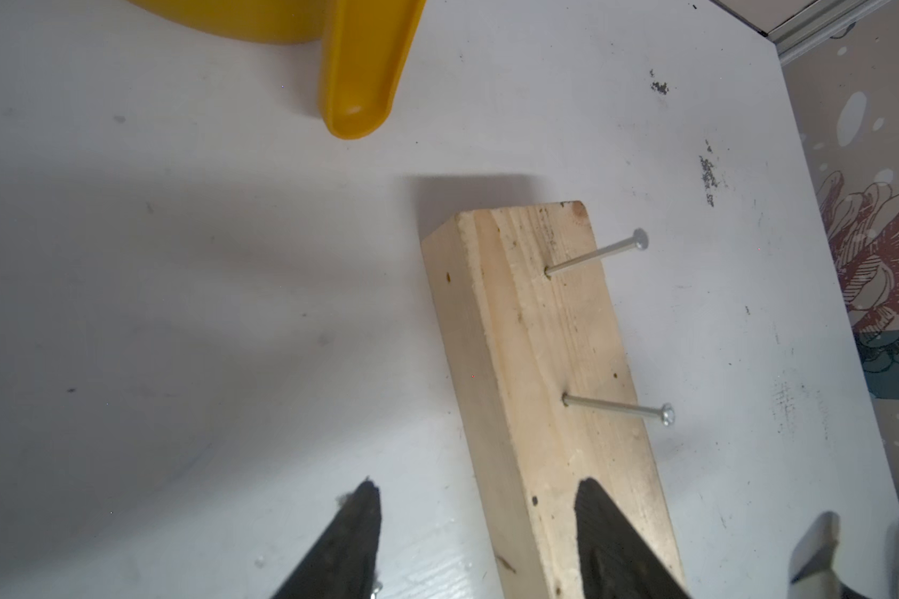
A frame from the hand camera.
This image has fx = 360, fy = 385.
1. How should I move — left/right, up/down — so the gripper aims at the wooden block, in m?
right by 0.023m, up by 0.005m
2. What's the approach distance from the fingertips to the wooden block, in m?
about 0.068m
